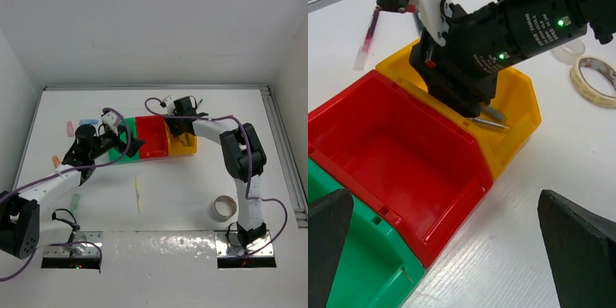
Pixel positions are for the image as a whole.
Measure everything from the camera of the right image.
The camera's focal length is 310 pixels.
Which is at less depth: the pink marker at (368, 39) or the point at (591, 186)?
The point at (591, 186).

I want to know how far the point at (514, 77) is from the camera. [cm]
About 38.6 cm.

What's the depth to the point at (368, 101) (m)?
About 0.346 m.

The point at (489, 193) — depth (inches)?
About 14.7 in.

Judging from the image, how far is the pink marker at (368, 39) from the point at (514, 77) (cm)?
About 23.7 cm.

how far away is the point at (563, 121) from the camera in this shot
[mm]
About 458 mm.

